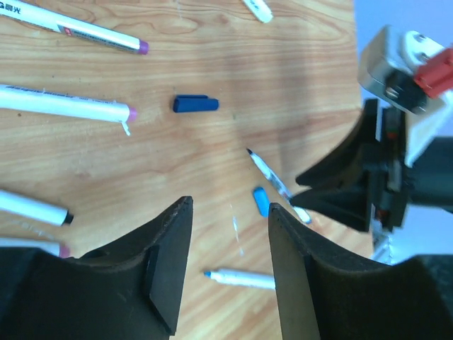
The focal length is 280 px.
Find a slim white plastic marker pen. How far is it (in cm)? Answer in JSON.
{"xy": [15, 203], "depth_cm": 15.4}
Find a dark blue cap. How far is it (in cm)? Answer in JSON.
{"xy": [186, 103], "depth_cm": 22.1}
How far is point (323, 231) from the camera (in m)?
0.378
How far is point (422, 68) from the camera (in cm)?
14.5
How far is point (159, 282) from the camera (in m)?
0.089
